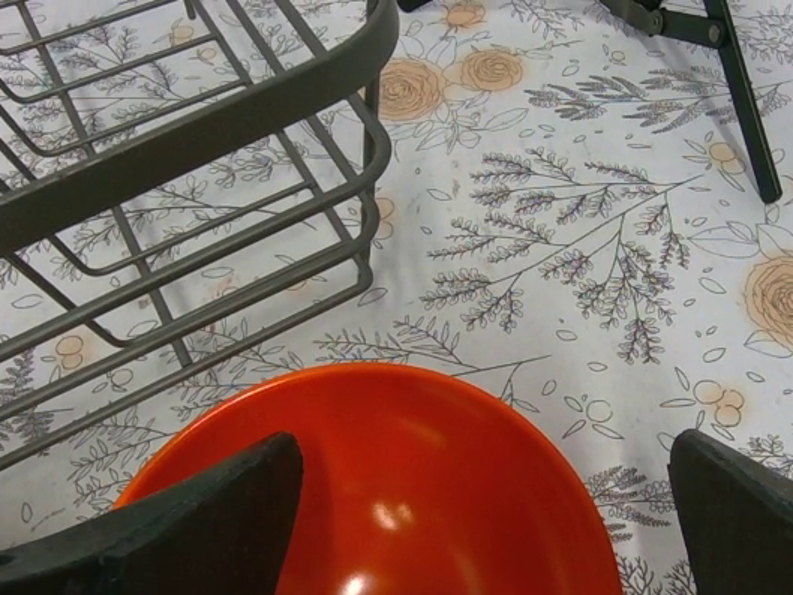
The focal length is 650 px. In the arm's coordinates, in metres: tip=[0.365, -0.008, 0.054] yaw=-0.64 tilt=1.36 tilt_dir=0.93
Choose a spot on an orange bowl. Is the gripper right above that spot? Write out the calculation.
Orange bowl: at (445, 555)
Going straight down, the gripper lands at: (483, 446)
Error right in the image ≈ -0.010 m
Error up in the image ≈ -0.018 m
Image right, in the arm's axes = (cos(yaw), sin(yaw)) = (cos(-0.64), sin(-0.64)) = (0.802, -0.597)
Image up, in the arm's axes = (-sin(yaw), cos(yaw)) = (0.597, 0.802)
Move = error right · image right + error up · image up = -0.010 · (0.802, -0.597) + (-0.018) · (0.597, 0.802) = (-0.019, -0.008) m
Goal = tip + move = (0.365, -0.008) + (-0.019, -0.008) = (0.346, -0.016) m
Length of the move = √((-0.019)² + (-0.008)²) = 0.021 m
Lined up (within 0.02 m)? 0.021 ≥ 0.02, so no
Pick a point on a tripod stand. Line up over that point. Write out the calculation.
Tripod stand: at (739, 104)
Going straight down, the gripper lands at: (483, 446)
Error right in the image ≈ 0.095 m
Error up in the image ≈ 0.145 m
Image right, in the arm's axes = (cos(yaw), sin(yaw)) = (cos(-0.64), sin(-0.64)) = (0.802, -0.597)
Image up, in the arm's axes = (-sin(yaw), cos(yaw)) = (0.597, 0.802)
Move = error right · image right + error up · image up = 0.095 · (0.802, -0.597) + 0.145 · (0.597, 0.802) = (0.163, 0.060) m
Goal = tip + move = (0.365, -0.008) + (0.163, 0.060) = (0.528, 0.052) m
Length of the move = √(0.163² + 0.060²) = 0.174 m
Lined up to begin with (within 0.02 m)? 0.174 ≥ 0.02, so no
